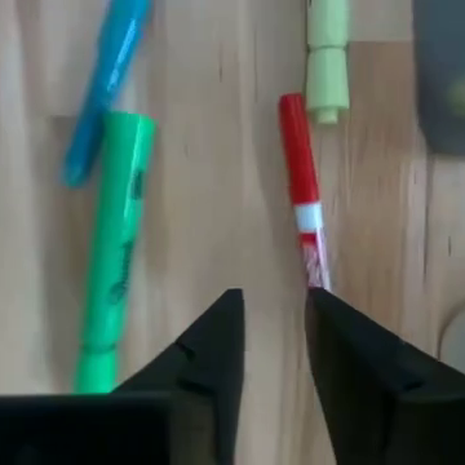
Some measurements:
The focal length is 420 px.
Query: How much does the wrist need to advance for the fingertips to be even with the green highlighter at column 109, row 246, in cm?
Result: about 5.6 centimetres
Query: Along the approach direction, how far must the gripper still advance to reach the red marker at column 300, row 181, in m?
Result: about 0.083 metres
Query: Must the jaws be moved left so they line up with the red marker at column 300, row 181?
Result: no
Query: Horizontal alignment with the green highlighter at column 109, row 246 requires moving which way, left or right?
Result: left
